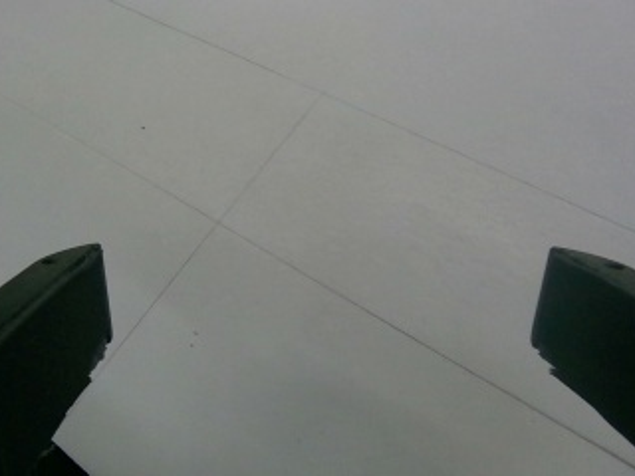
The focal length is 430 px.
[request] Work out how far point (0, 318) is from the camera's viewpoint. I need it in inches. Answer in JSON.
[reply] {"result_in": 2.3}
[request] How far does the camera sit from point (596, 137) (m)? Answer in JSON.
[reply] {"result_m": 0.224}
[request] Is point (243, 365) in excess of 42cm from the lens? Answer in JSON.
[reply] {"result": false}
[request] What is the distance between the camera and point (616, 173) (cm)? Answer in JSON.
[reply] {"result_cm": 21.5}
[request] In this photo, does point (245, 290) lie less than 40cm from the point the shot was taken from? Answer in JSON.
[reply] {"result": true}
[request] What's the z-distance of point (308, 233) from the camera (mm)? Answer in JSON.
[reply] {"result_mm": 198}
